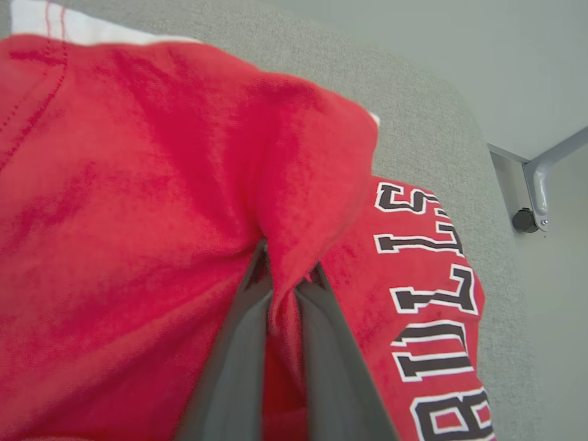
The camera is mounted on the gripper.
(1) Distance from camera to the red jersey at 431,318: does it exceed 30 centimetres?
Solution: no
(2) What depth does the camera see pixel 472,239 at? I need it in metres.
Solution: 0.238 metres
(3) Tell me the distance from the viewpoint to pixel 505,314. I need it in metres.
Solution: 0.220 metres
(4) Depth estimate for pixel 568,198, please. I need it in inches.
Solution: 34.4 inches
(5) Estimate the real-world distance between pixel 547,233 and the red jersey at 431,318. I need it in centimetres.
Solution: 88.2 centimetres
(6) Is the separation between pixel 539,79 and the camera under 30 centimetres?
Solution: no
